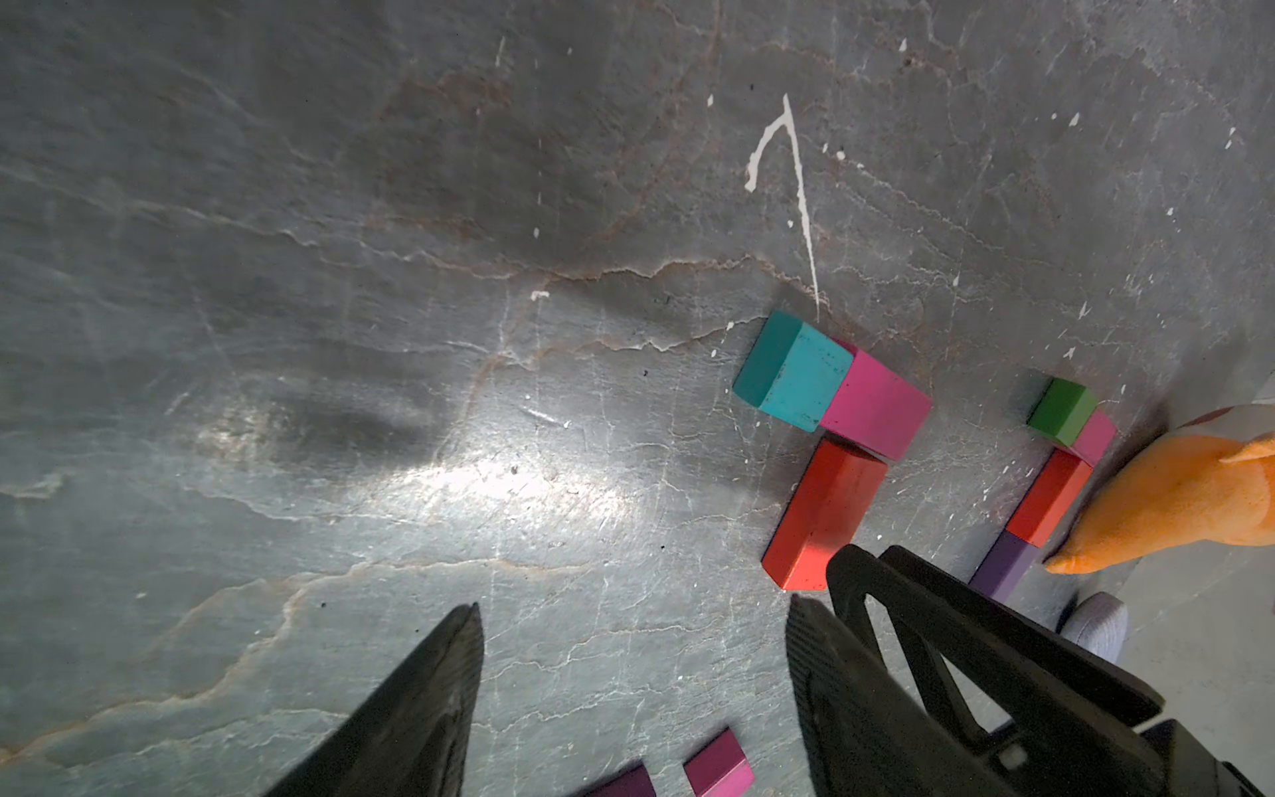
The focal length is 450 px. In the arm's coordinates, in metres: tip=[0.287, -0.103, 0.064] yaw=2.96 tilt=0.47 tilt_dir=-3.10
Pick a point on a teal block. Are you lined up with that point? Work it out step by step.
Teal block: pixel (794, 369)
Going straight down, the gripper lands at: (562, 500)
Gap right in the image: about 0.072 m
Gap up in the image: about 0.035 m
Image right, in the arm's axes = (cos(yaw), sin(yaw)) = (cos(2.96), sin(2.96)) = (-0.984, 0.181)
Image up, in the arm's axes = (-sin(yaw), cos(yaw)) = (-0.181, -0.984)
Move = gap right * image right + gap up * image up = 0.072 * (-0.984, 0.181) + 0.035 * (-0.181, -0.984) = (-0.077, -0.021) m
Target = tip + move = (0.287, -0.103) + (-0.077, -0.021) = (0.210, -0.124) m
Distance to move = sqrt((-0.077)^2 + (-0.021)^2) = 0.080 m
Lined up (within 0.02 m)? 0.080 >= 0.02, so no
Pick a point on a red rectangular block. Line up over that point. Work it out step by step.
Red rectangular block: pixel (843, 477)
Going straight down, the gripper lands at: (562, 500)
Gap right in the image: about 0.107 m
Gap up in the image: about -0.013 m (measured in the arm's xy plane; from this camera angle, the point appears above the landing spot)
Image right, in the arm's axes = (cos(yaw), sin(yaw)) = (cos(2.96), sin(2.96)) = (-0.984, 0.181)
Image up, in the arm's axes = (-sin(yaw), cos(yaw)) = (-0.181, -0.984)
Move = gap right * image right + gap up * image up = 0.107 * (-0.984, 0.181) + (-0.013) * (-0.181, -0.984) = (-0.103, 0.032) m
Target = tip + move = (0.287, -0.103) + (-0.103, 0.032) = (0.184, -0.071) m
Distance to move = sqrt((-0.103)^2 + 0.032^2) = 0.108 m
Lined up before the move (within 0.02 m)? 0.108 >= 0.02, so no
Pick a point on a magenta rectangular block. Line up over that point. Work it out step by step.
Magenta rectangular block: pixel (1100, 430)
Going straight down, the gripper lands at: (562, 500)
Gap right in the image: about 0.335 m
Gap up in the image: about -0.044 m (measured in the arm's xy plane; from this camera angle, the point appears above the landing spot)
Image right, in the arm's axes = (cos(yaw), sin(yaw)) = (cos(2.96), sin(2.96)) = (-0.984, 0.181)
Image up, in the arm's axes = (-sin(yaw), cos(yaw)) = (-0.181, -0.984)
Move = gap right * image right + gap up * image up = 0.335 * (-0.984, 0.181) + (-0.044) * (-0.181, -0.984) = (-0.322, 0.104) m
Target = tip + move = (0.287, -0.103) + (-0.322, 0.104) = (-0.035, 0.001) m
Distance to move = sqrt((-0.322)^2 + 0.104^2) = 0.338 m
Lined up before the move (within 0.02 m)? 0.338 >= 0.02, so no
